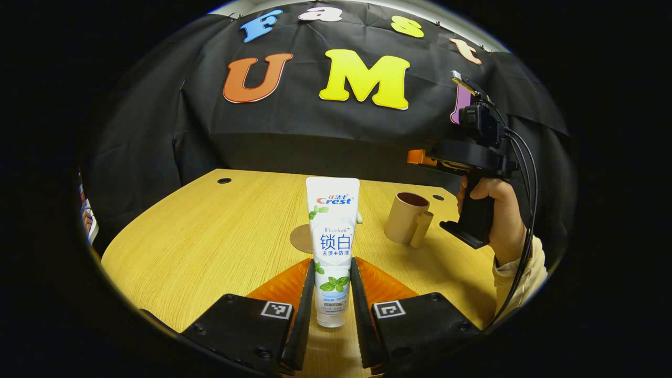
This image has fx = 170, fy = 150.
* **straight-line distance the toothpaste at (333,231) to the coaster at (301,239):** 19.2 centimeters
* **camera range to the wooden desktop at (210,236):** 24.1 centimeters
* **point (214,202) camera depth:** 35.0 centimeters
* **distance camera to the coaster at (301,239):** 29.0 centimeters
